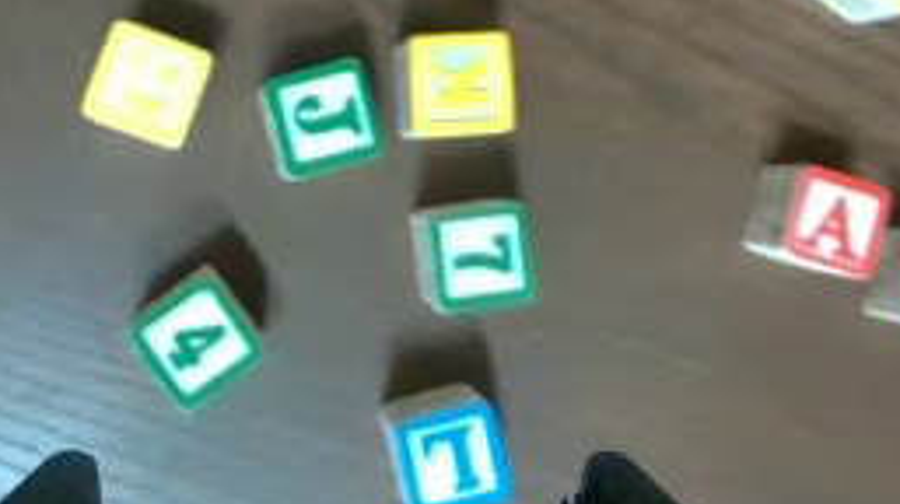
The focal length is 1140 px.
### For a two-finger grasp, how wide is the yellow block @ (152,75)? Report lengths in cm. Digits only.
3.1

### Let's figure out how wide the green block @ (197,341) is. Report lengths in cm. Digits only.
3.2

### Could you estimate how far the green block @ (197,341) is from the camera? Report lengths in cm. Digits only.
32.8

